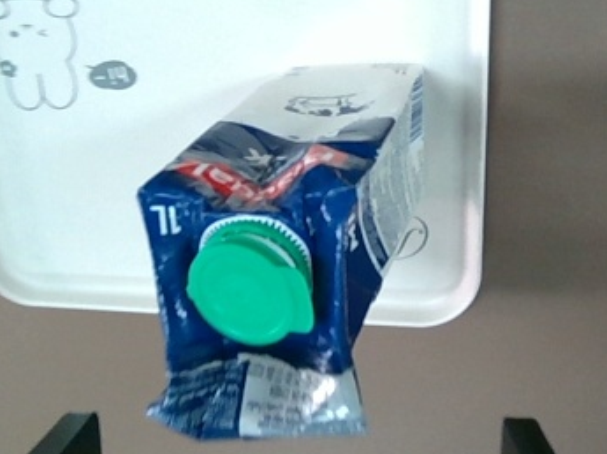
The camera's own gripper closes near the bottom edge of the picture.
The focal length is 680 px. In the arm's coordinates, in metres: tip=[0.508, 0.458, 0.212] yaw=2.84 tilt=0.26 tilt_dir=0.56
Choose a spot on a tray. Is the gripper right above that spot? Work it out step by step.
Tray: at (88, 44)
Going straight down, the gripper lands at: (323, 389)
Error right in the image ≈ -0.163 m
Error up in the image ≈ 0.071 m
Image right, in the arm's axes = (cos(yaw), sin(yaw)) = (cos(2.84), sin(2.84)) = (-0.955, 0.297)
Image up, in the arm's axes = (-sin(yaw), cos(yaw)) = (-0.297, -0.955)
Move = error right × image right + error up × image up = -0.163 × (-0.955, 0.297) + 0.071 × (-0.297, -0.955) = (0.135, -0.116) m
Target = tip + move = (0.508, 0.458) + (0.135, -0.116) = (0.643, 0.342) m
Distance to move = √(0.135² + (-0.116)²) = 0.178 m
Lined up (within 0.02 m)? 0.178 ≥ 0.02, so no
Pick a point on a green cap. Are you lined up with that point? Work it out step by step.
Green cap: at (252, 273)
Going straight down, the gripper lands at: (323, 389)
Error right in the image ≈ -0.016 m
Error up in the image ≈ 0.035 m
Image right, in the arm's axes = (cos(yaw), sin(yaw)) = (cos(2.84), sin(2.84)) = (-0.955, 0.297)
Image up, in the arm's axes = (-sin(yaw), cos(yaw)) = (-0.297, -0.955)
Move = error right × image right + error up × image up = -0.016 × (-0.955, 0.297) + 0.035 × (-0.297, -0.955) = (0.005, -0.038) m
Target = tip + move = (0.508, 0.458) + (0.005, -0.038) = (0.513, 0.420) m
Distance to move = √(0.005² + (-0.038)²) = 0.038 m
Lined up (within 0.02 m)? 0.038 ≥ 0.02, so no
